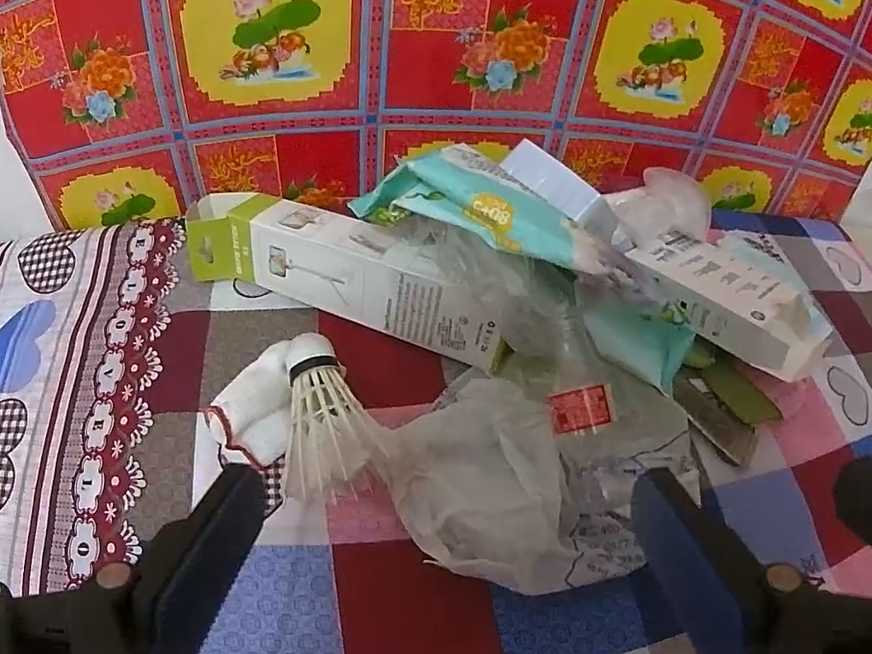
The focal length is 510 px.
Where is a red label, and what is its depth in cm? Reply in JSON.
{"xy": [578, 409], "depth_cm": 22.1}
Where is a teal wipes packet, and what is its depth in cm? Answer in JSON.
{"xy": [454, 185], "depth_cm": 22.7}
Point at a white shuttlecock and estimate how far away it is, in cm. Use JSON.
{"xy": [335, 443], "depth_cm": 21.1}
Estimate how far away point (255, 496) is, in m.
0.11
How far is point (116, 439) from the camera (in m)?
0.25
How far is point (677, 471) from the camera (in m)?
0.23
